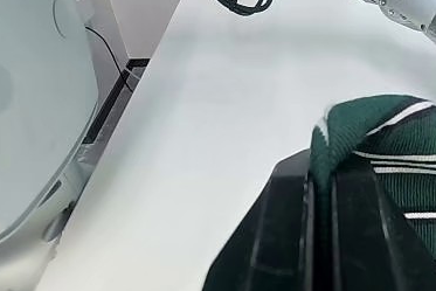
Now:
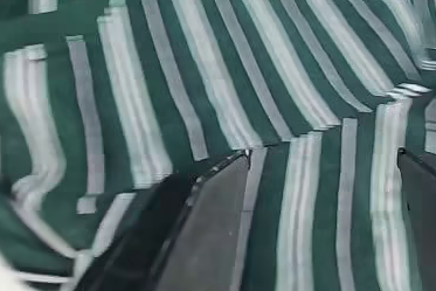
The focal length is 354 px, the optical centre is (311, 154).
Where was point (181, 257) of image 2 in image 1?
on the gripper
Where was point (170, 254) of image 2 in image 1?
on the gripper
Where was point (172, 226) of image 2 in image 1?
on the gripper
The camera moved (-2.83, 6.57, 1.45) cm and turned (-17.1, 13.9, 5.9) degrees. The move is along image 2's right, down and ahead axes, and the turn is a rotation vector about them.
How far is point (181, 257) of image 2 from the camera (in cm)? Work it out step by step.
In image 1: it moves with the camera, so can't triangulate
Estimated depth ≈ 6.1 cm
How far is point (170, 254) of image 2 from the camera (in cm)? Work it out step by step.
In image 1: it moves with the camera, so can't triangulate
Estimated depth ≈ 5.9 cm
